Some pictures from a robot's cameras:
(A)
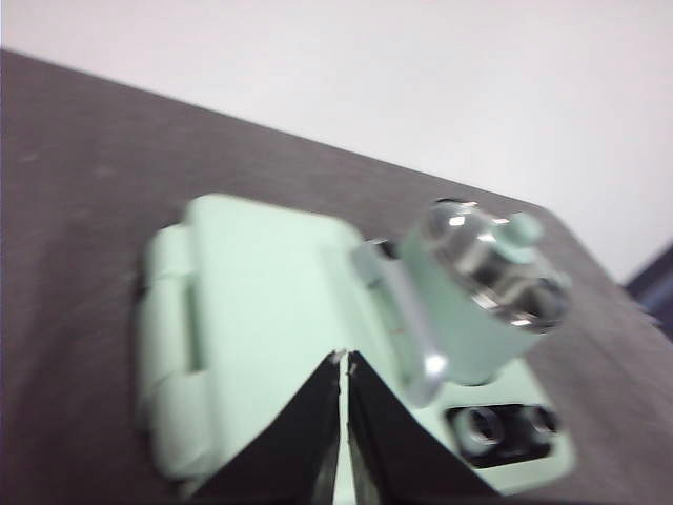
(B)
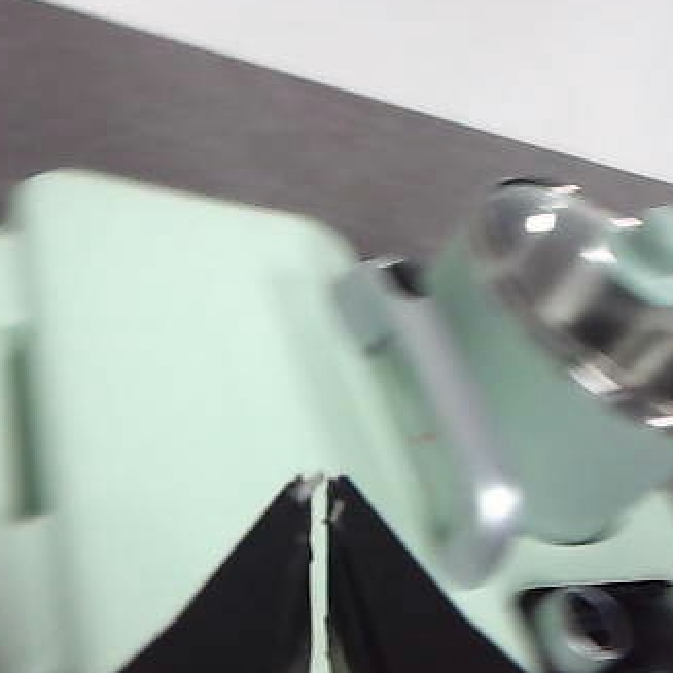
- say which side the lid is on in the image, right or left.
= right
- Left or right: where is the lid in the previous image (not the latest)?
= right
